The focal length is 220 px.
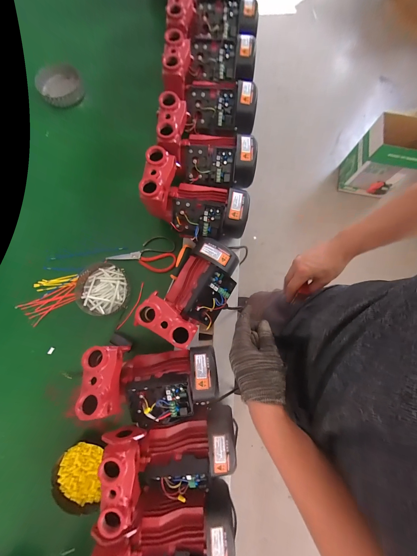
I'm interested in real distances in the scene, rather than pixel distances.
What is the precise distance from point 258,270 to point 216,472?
3.557ft

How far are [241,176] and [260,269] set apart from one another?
86.4 cm

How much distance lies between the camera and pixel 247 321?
367mm

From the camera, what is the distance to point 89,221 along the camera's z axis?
77.1cm

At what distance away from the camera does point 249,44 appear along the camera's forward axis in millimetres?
599

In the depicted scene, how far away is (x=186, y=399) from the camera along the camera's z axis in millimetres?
435

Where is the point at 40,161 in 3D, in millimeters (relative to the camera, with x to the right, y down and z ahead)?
(-506, -350, 658)

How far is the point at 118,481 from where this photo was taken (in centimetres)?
35.8

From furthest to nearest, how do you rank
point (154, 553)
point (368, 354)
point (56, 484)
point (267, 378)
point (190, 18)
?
point (190, 18), point (56, 484), point (154, 553), point (267, 378), point (368, 354)

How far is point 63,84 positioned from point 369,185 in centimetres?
154.7

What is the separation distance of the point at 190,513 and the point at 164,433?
15.7 centimetres

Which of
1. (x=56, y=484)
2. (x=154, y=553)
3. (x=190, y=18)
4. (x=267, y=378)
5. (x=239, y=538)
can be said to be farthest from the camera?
(x=239, y=538)

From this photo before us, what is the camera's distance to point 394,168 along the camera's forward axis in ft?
3.754

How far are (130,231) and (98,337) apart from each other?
402 millimetres

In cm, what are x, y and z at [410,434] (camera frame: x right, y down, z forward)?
(16.5, 12.8, 17.9)

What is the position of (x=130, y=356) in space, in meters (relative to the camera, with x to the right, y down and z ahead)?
(-0.208, 0.210, 0.585)

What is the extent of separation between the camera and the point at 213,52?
59.8 centimetres

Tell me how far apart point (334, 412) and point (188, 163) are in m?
0.575

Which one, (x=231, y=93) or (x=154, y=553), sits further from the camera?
(x=231, y=93)

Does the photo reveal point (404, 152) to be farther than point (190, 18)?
Yes

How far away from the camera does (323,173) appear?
1526mm

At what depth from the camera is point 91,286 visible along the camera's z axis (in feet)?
1.932

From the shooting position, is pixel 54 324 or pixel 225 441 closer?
pixel 225 441
